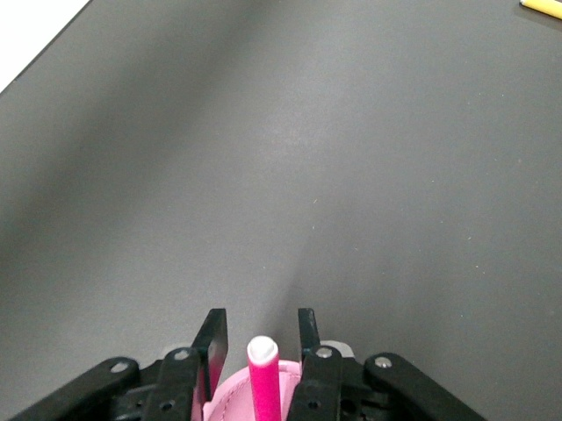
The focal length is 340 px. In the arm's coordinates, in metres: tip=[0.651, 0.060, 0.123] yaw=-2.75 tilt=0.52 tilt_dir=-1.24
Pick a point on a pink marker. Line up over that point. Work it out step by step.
Pink marker: at (262, 380)
Going straight down, the gripper lands at: (262, 342)
Gap right in the image: about 0.001 m
Gap up in the image: about -0.017 m
Image right, in the arm's axes = (cos(yaw), sin(yaw)) = (cos(-2.75), sin(-2.75)) = (-0.924, -0.382)
Image up, in the arm's axes = (-sin(yaw), cos(yaw)) = (0.382, -0.924)
Move = gap right * image right + gap up * image up = 0.001 * (-0.924, -0.382) + (-0.017) * (0.382, -0.924) = (-0.007, 0.015) m
New position = tip + move = (0.651, 0.060) + (-0.007, 0.015) = (0.644, 0.075) m
Distance to move = sqrt((-0.007)^2 + 0.015^2) = 0.017 m
Lined up to begin with (within 0.02 m)? 0.017 < 0.02, so yes
